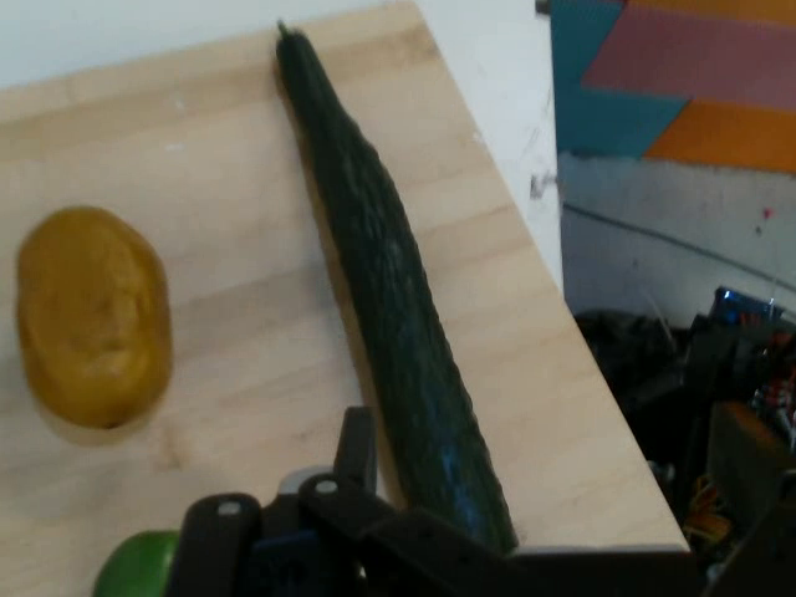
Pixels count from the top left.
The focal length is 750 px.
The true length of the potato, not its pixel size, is 3in.
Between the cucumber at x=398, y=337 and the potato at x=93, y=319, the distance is 5in.
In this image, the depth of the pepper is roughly 10in.
